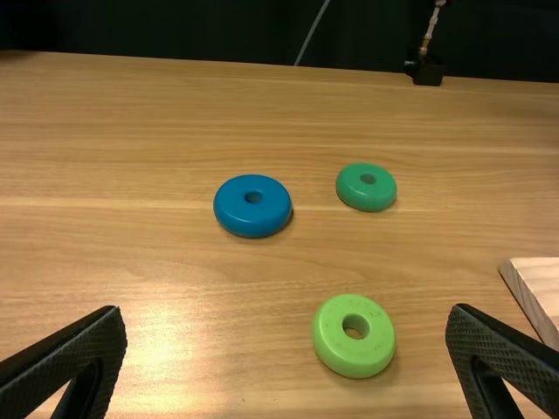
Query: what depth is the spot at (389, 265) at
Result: 273 mm
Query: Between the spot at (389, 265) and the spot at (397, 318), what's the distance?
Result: 46 mm
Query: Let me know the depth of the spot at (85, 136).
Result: 372 mm
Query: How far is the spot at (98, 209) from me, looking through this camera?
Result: 293 mm
